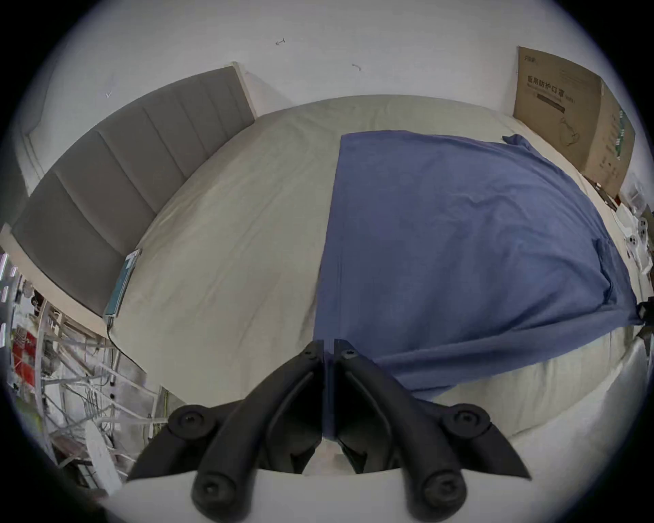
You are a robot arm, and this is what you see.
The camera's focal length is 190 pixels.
In camera coordinates, the spot at pixel column 291, row 288 has a depth of 18.5 centimeters.
The estimated depth of the spot at pixel column 217, row 393 from the camera is 13.4 centimeters.
Of the spot at pixel column 442, row 366 and the spot at pixel column 232, row 208, the one nearer the lens is the spot at pixel column 442, row 366.
